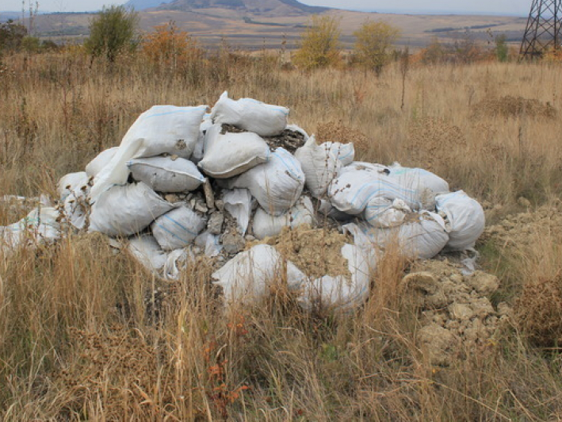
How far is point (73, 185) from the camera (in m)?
3.584
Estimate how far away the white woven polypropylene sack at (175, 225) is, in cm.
290.8
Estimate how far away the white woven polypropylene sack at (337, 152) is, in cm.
354.1
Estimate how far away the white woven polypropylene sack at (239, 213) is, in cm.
306.8
